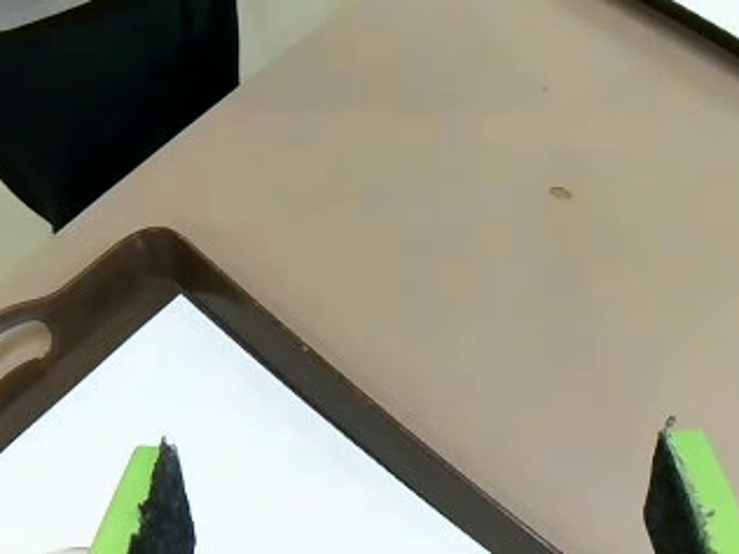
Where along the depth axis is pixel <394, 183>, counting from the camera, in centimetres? 58.7
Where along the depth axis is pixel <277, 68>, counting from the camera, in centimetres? 63.9
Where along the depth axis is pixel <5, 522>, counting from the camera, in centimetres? 45.6
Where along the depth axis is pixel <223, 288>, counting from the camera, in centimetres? 52.2
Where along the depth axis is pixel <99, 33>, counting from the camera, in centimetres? 68.1
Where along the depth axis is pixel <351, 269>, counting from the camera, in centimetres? 55.3
